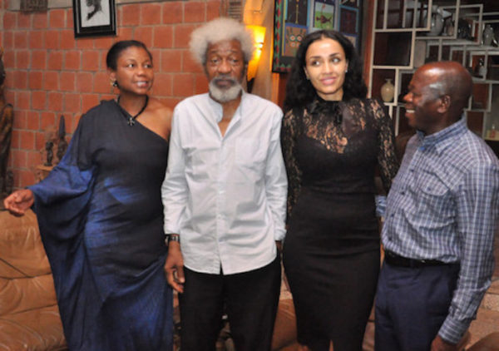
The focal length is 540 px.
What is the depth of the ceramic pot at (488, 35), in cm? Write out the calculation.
Endpoints: (488, 24), (488, 46)
Real span ~ 28.5 cm
Span in the image = 46 - 24 = 22 px
Distance from the camera = focal length * real span / span in the image = 540 * 28.5 / 22 = 699.5 cm
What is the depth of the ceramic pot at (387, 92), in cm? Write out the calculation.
Endpoints: (387, 78), (387, 102)
Real span ~ 22.7 cm
Span in the image = 102 - 78 = 24 px
Distance from the camera = focal length * real span / span in the image = 540 * 22.7 / 24 = 510.8 cm
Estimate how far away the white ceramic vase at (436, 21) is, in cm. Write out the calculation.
Endpoints: (438, 10), (435, 36)
Real span ~ 26.8 cm
Span in the image = sqrt((438 - 435)**2 + (36 - 10)**2) = 26 px
Distance from the camera = focal length * real span / span in the image = 540 * 26.8 / 26 = 556.6 cm
